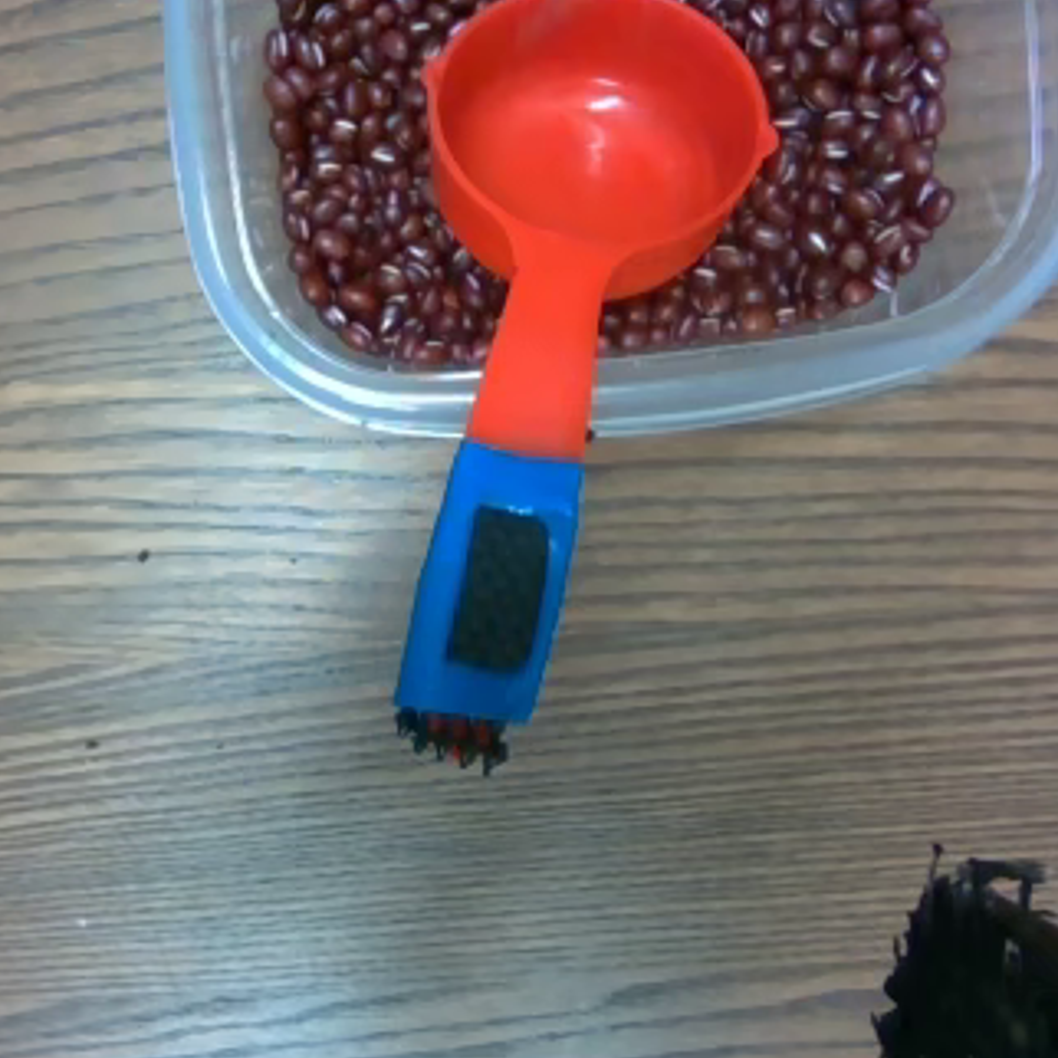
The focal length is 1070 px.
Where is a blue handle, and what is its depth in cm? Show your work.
Location: (507, 481)
Edges: (461, 715), (521, 459)
Apparent span = sqrt((521 - 461)^2 + (715 - 459)^2) = 263 px
True span: about 4.3 cm
Distance = focal length * true span / apparent span = 1070 * 4.3 / 263 = 17.5 cm
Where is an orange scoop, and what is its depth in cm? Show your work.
Location: (602, 129)
Edges: (431, 127), (666, 277)
Apparent span = sqrt((666 - 431)^2 + (277 - 127)^2) = 279 px
True span: about 5.3 cm
Distance = focal length * true span / apparent span = 1070 * 5.3 / 279 = 20.3 cm
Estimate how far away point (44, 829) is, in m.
0.28
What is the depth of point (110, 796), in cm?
27.7
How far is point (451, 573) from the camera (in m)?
0.17
